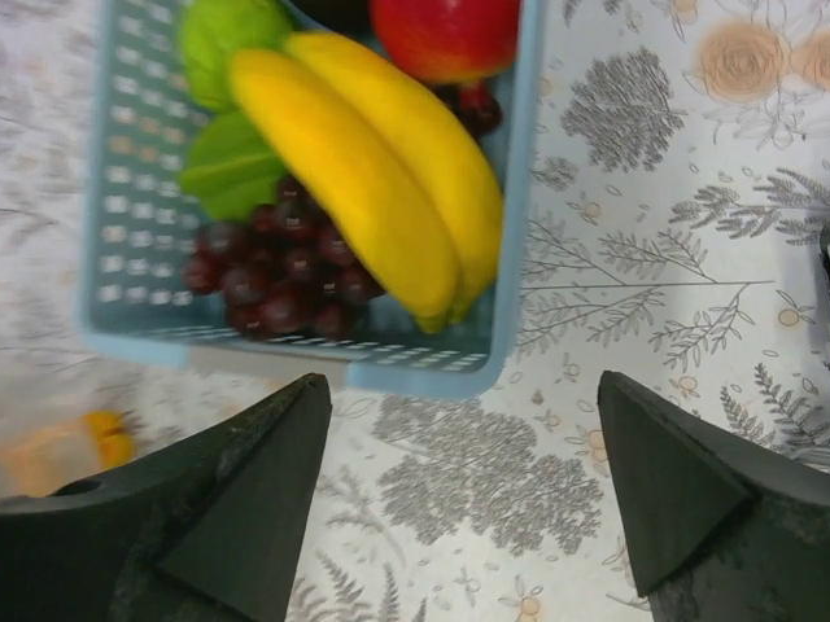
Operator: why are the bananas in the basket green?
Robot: they aren't green, they're yellow.
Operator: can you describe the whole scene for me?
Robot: a light blue basket sits on a white surface printed with grey leaves and plants. inside are yellow bananas, dark red grapes, something round and red, and some green items. two dark gripper fingers reach in from the bottom, and there's a blurry yellow-orange thing near the left edge.
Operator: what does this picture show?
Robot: it shows a blue plastic basket of fruit on a surface with a botanical print, with dark gripper fingers at the bottom edge.
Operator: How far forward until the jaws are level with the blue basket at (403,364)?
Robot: approximately 53 millimetres
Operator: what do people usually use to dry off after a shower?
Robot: a towel
